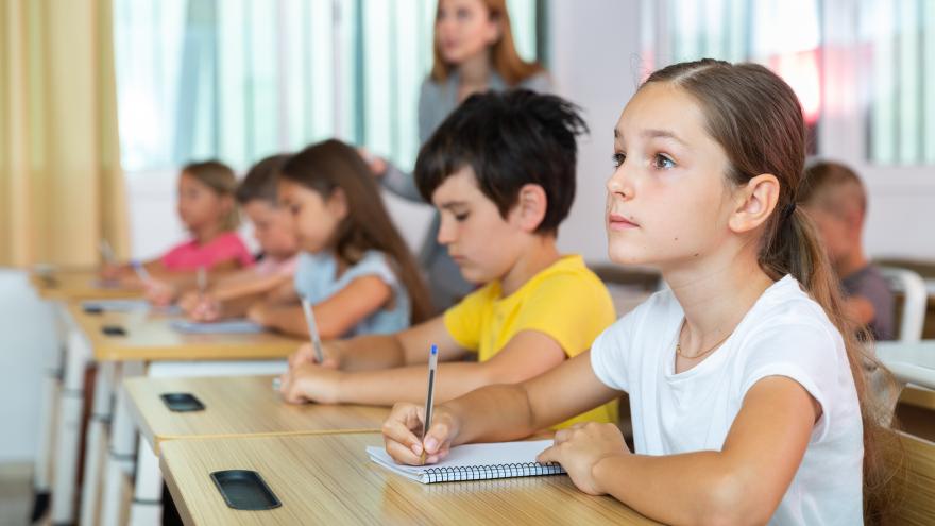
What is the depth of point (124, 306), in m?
3.080
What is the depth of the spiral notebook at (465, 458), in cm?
120.6
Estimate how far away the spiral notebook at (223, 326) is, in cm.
256.2
